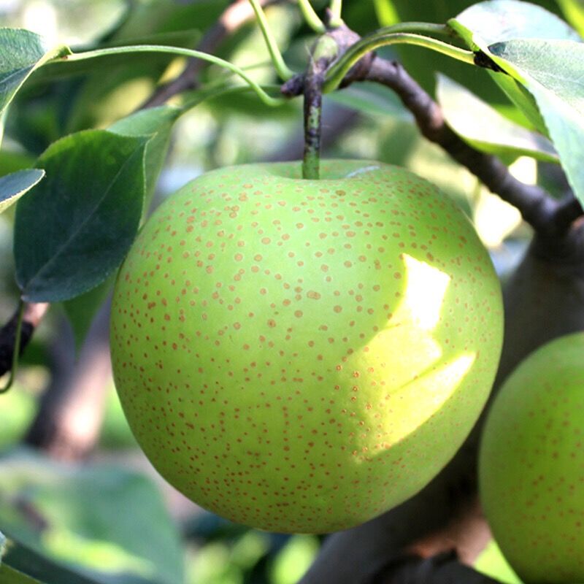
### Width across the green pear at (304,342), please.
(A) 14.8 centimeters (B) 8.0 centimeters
(B) 8.0 centimeters

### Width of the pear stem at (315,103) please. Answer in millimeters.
4 millimeters.

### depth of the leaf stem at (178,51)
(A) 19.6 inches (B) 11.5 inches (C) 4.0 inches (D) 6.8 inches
(B) 11.5 inches

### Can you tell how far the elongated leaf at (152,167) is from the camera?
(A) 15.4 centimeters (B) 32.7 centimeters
(B) 32.7 centimeters

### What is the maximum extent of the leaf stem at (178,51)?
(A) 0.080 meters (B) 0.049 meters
(B) 0.049 meters

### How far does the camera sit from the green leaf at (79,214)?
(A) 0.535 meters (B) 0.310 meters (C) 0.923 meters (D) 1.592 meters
(B) 0.310 meters

